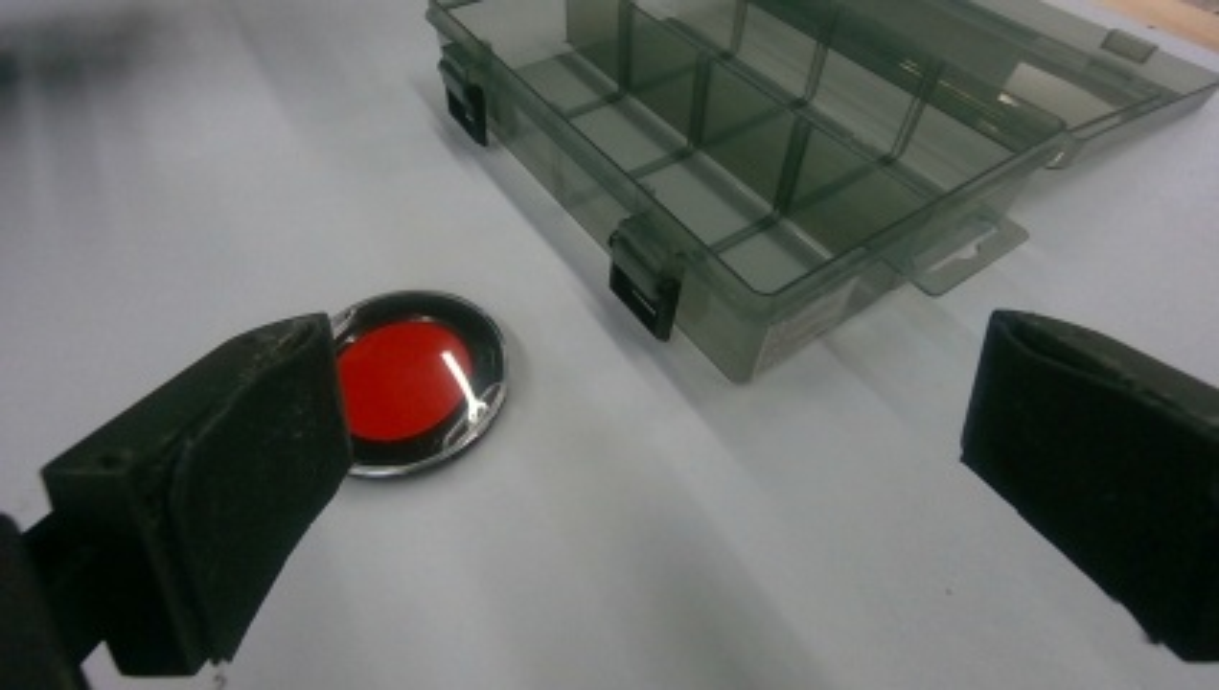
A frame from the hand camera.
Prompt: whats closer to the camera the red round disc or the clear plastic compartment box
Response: The red round disc.

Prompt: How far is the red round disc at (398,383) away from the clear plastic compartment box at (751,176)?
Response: 14.3 centimeters.

